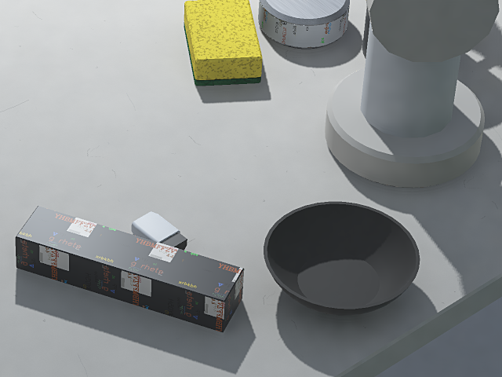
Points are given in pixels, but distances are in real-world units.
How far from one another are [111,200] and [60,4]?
285 millimetres

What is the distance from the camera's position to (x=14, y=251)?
1.638m

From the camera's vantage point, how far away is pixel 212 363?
155.5cm

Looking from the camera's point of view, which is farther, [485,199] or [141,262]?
[485,199]

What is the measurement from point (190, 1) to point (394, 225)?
0.349 metres

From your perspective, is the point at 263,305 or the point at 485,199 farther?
the point at 485,199

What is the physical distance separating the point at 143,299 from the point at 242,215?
140 millimetres

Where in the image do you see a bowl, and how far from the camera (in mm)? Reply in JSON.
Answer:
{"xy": [341, 258], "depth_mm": 1646}

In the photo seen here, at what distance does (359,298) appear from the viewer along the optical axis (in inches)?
63.46

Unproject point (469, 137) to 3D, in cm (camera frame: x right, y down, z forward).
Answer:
(18.9, -4.4, 172.3)

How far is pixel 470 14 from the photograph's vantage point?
1.615 m

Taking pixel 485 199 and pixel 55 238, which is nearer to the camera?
pixel 55 238

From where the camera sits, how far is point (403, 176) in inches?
67.30

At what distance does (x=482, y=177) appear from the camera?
1739 mm

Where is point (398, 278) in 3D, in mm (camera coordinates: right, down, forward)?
(119, 73, 1616)

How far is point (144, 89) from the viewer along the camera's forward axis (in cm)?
180.8

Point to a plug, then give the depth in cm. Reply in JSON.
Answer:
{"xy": [158, 231], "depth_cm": 164.6}

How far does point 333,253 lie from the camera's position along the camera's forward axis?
1650 mm

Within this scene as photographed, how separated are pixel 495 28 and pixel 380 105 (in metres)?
0.244
